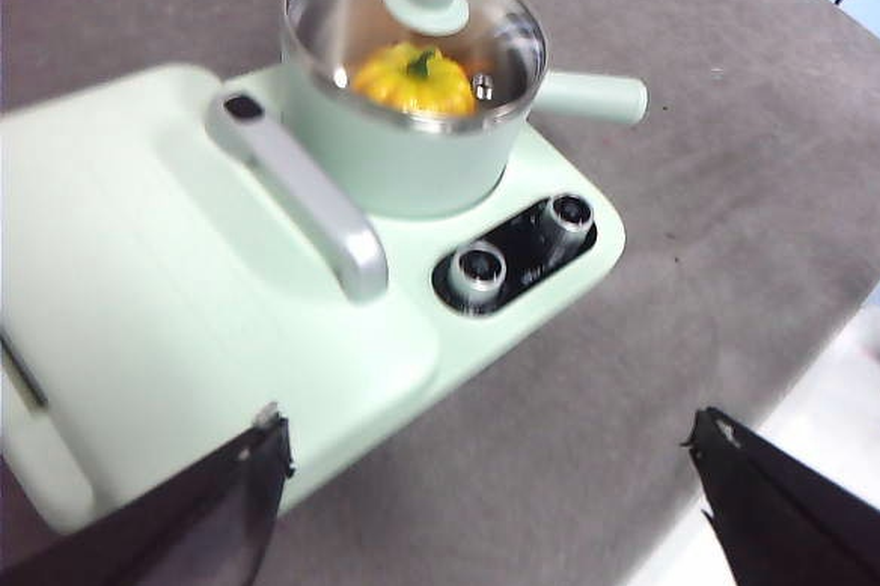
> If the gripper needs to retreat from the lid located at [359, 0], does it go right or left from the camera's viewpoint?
right
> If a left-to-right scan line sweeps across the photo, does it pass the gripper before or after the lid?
after
